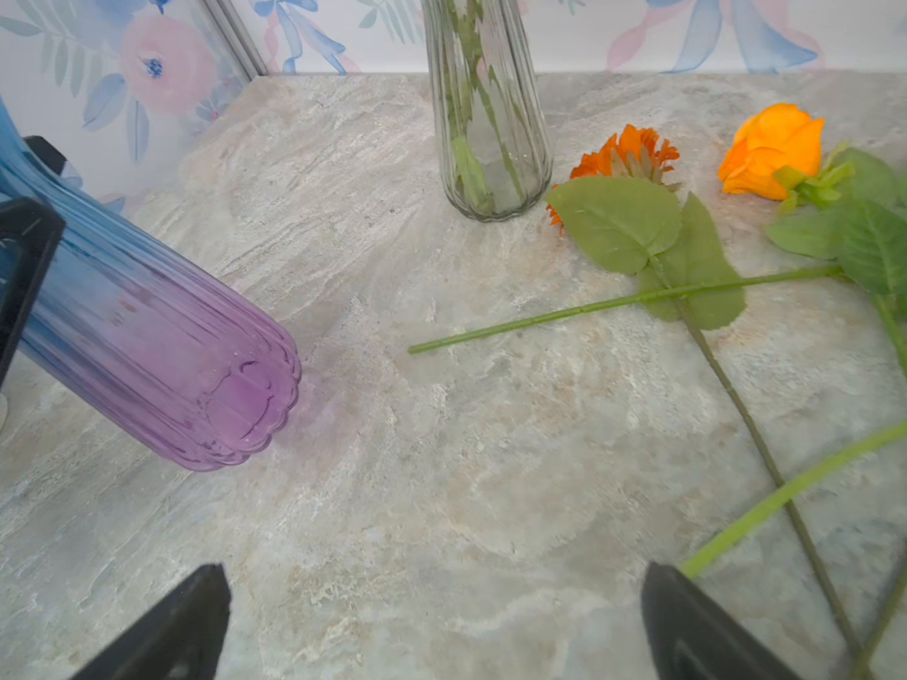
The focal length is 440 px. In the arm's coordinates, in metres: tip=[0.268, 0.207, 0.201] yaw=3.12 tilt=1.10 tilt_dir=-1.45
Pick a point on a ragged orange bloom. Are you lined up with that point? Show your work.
Ragged orange bloom: pixel (630, 153)
Spot straight below the gripper: (534, 641)
Offset right in the image ~ 0.112 m
Offset up in the image ~ 0.285 m
Image right, in the arm's axes = (cos(yaw), sin(yaw)) = (cos(3.12), sin(3.12)) = (-1.000, 0.022)
Image up, in the arm's axes = (-sin(yaw), cos(yaw)) = (-0.022, -1.000)
Move = offset right * image right + offset up * image up = 0.112 * (-1.000, 0.022) + 0.285 * (-0.022, -1.000) = (-0.118, -0.283) m
New position = tip + move = (0.268, 0.207) + (-0.118, -0.283) = (0.150, -0.076) m
Length of the move = sqrt((-0.118)**2 + (-0.283)**2) = 0.307 m
Lined up (within 0.02 m)? 0.307 >= 0.02, so no
